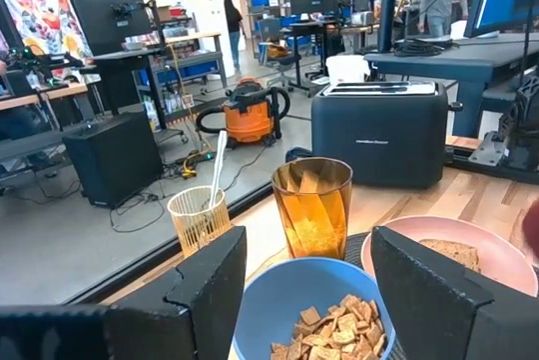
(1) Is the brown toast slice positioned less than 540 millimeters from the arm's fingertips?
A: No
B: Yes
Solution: B
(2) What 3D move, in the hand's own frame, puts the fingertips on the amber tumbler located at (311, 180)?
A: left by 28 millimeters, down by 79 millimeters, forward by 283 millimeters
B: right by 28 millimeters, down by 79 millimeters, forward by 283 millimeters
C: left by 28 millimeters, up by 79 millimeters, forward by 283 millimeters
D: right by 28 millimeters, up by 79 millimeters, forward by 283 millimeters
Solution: B
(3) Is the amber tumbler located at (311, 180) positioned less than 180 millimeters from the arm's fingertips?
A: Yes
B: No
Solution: B
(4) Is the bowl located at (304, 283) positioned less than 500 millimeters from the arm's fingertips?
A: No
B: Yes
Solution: B
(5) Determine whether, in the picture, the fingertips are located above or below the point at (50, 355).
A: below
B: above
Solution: B
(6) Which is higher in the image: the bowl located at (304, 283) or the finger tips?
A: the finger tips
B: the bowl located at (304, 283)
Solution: A
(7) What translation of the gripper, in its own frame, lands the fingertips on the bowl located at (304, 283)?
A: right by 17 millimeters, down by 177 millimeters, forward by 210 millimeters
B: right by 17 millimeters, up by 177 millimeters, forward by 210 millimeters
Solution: A
